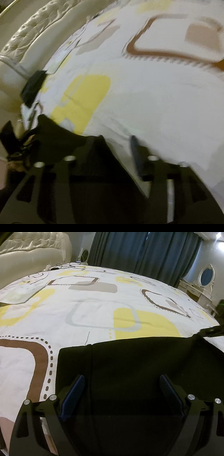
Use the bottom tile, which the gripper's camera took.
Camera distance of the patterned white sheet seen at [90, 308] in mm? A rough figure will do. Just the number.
250
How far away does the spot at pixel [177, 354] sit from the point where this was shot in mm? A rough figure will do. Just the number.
154
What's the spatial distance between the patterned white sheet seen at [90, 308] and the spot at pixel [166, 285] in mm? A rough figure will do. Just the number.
1462
